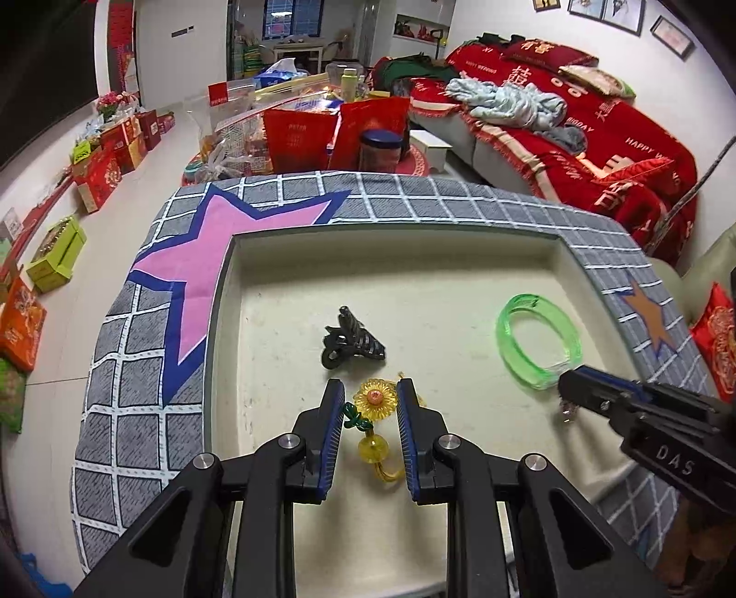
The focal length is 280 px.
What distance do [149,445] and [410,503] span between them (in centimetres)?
14.9

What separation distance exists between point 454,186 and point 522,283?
0.511 ft

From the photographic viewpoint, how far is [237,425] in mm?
132

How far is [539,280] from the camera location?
0.756 feet

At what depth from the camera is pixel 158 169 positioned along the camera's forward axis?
1370 mm

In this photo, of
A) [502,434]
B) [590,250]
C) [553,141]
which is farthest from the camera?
[553,141]

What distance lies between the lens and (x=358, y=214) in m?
0.258

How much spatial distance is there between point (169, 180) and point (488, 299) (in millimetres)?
1896

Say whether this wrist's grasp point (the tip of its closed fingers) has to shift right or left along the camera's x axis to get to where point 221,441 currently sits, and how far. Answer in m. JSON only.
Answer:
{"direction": "left", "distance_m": 0.069}

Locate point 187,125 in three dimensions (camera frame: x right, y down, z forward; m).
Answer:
(-1.872, -1.931, 1.947)

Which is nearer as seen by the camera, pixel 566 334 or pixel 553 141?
pixel 566 334

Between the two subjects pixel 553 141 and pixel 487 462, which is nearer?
pixel 487 462

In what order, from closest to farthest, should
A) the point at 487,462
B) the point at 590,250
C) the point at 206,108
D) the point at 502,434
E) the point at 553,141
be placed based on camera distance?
the point at 487,462, the point at 502,434, the point at 590,250, the point at 206,108, the point at 553,141

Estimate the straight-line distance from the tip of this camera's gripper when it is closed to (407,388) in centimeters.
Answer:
2.7

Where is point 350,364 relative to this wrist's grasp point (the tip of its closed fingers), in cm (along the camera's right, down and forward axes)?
(-1.2, -0.6, 3.1)

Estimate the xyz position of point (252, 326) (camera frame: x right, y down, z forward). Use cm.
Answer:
(-7.5, 0.7, 16.9)

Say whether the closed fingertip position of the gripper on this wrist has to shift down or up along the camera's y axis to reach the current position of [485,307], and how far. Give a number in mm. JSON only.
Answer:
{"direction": "up", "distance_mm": 40}

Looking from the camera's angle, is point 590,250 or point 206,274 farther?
point 590,250

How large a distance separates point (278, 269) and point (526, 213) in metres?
0.308

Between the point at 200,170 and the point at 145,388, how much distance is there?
23.80 inches

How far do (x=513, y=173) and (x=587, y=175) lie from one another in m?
0.351

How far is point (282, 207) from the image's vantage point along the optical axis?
0.252 metres

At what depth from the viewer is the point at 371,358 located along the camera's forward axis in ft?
0.523

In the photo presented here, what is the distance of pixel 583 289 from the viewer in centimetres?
20.8

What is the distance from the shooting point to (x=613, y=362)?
0.577ft

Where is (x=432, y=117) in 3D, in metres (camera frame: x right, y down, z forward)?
(0.395, -1.276, 1.482)

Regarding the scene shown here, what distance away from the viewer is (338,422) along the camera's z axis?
9.6 centimetres
